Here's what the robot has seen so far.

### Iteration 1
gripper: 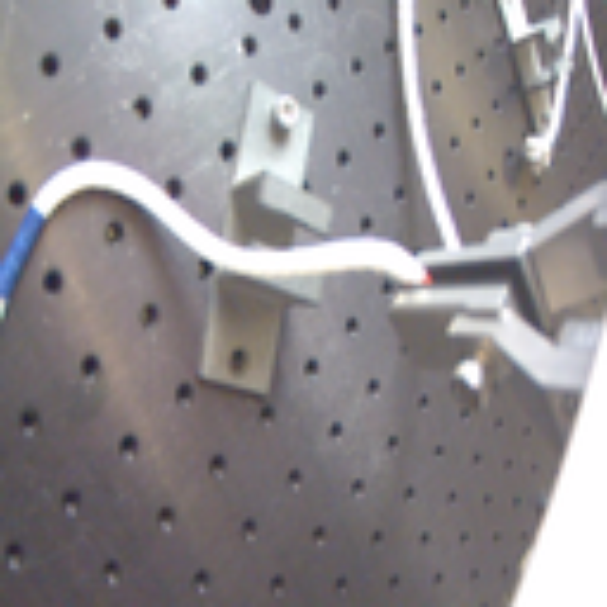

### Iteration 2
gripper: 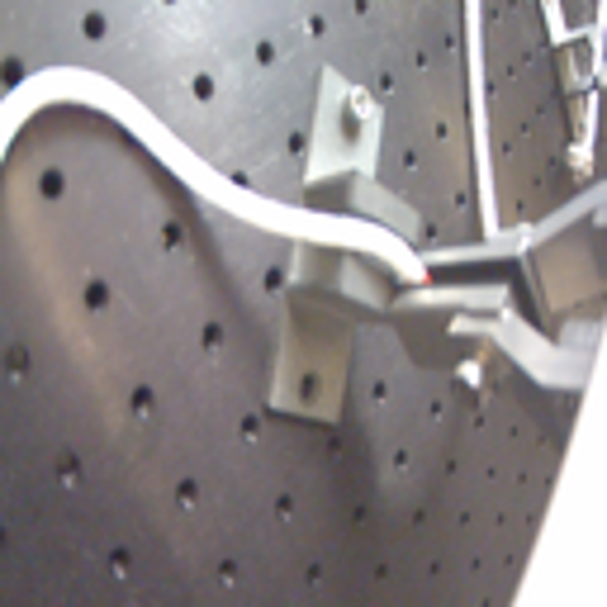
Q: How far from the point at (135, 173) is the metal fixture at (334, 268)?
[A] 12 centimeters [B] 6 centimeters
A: [B]
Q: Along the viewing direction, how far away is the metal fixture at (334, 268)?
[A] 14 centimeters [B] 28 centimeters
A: [A]
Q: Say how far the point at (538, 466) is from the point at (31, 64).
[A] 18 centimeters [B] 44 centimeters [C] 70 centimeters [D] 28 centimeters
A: [D]
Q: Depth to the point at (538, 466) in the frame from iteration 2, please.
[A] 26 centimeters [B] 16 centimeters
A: [A]
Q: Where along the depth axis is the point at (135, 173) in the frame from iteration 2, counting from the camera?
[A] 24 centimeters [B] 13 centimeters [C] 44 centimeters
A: [B]
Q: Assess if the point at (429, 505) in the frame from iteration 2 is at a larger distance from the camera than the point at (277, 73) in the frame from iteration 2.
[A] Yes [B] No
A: [A]
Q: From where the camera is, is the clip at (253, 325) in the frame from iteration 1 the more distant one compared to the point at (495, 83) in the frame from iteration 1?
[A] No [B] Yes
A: [A]
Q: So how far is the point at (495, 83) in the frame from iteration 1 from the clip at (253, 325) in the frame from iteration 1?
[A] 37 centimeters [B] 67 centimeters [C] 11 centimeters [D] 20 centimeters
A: [D]
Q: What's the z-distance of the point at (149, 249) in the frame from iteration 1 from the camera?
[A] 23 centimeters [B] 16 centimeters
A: [B]
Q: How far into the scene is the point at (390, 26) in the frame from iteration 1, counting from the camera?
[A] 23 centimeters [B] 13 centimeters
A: [A]
